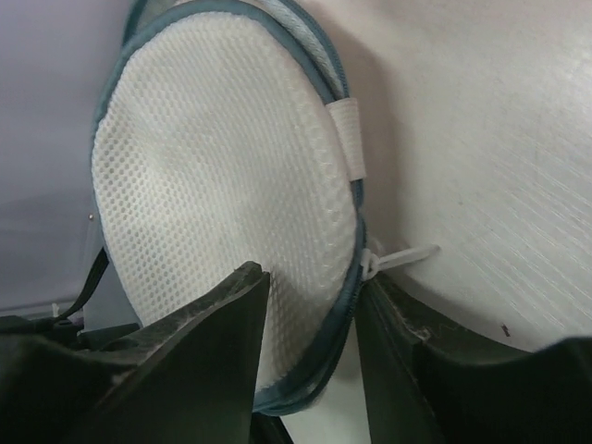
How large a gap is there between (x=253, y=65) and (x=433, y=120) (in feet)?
0.198

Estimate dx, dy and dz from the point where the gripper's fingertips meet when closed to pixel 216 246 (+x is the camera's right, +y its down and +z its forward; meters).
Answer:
(-0.039, -0.007, 0.028)

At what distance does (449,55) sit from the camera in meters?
0.120

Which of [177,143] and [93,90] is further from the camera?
[93,90]

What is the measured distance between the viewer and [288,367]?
13.7 cm

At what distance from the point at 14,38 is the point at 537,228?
44.0cm

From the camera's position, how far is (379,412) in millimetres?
90

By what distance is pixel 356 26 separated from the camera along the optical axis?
150 millimetres

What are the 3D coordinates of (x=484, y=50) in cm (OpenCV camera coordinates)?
(5.4, -4.9, 11.1)

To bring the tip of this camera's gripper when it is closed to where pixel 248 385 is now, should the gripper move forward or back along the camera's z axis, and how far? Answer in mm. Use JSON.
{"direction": "back", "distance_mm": 43}

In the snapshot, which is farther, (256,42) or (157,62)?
(157,62)

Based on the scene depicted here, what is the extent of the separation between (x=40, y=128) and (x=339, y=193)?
0.421 metres

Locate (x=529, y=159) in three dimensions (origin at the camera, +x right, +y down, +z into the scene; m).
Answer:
(0.062, -0.017, 0.103)

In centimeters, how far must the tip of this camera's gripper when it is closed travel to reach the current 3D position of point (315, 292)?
2.5

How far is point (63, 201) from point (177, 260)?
1.195 ft

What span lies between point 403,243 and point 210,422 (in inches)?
3.47

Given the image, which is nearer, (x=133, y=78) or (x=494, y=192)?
(x=494, y=192)

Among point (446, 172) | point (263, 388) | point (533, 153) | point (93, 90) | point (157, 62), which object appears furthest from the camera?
point (93, 90)

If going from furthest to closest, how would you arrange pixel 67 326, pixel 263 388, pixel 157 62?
pixel 67 326 > pixel 157 62 > pixel 263 388

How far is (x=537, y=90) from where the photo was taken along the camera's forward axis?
100 millimetres

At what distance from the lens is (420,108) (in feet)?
0.424

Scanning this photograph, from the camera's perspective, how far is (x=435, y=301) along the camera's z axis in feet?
0.417

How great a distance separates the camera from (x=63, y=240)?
52.0cm

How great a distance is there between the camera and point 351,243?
11.7 centimetres

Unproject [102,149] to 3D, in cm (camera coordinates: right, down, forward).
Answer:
(-9.8, -3.7, 20.8)

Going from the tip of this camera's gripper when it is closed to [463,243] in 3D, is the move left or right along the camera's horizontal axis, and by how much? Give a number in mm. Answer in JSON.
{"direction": "right", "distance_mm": 45}

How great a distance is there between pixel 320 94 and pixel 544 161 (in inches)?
2.50
